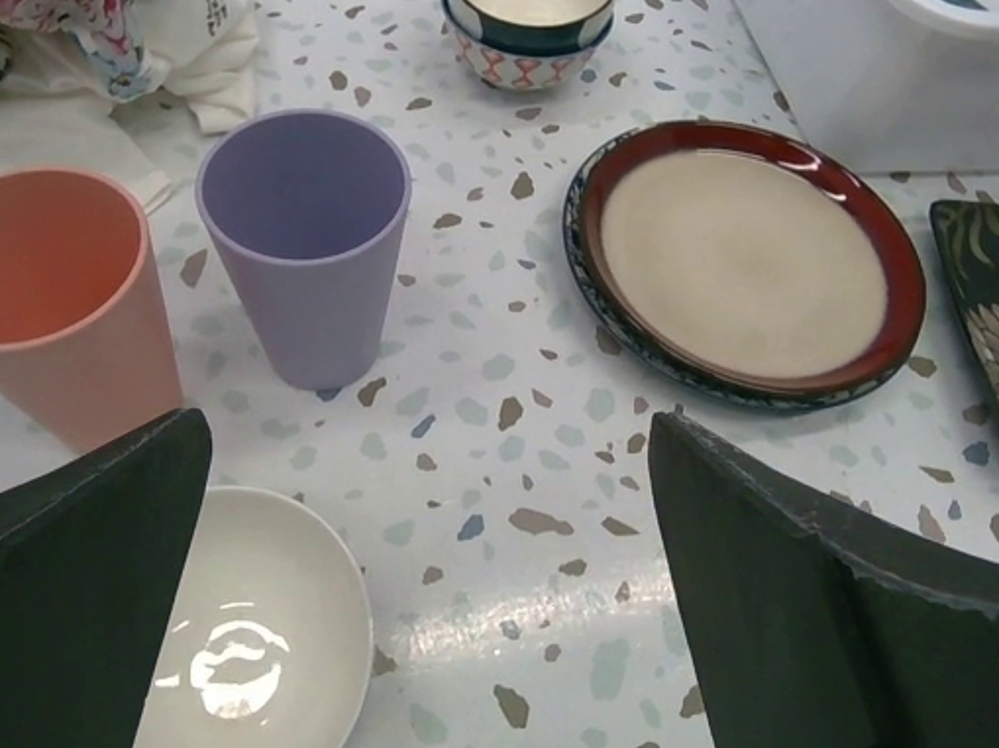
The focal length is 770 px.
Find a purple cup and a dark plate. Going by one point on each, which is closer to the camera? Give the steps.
Purple cup: pixel (303, 193), depth ≈ 35.8 cm
Dark plate: pixel (603, 169), depth ≈ 47.0 cm
Comparison: 35.8 < 47.0
Answer: purple cup
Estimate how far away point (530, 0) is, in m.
0.521
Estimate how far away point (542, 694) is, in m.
0.328
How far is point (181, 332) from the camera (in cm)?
41.2
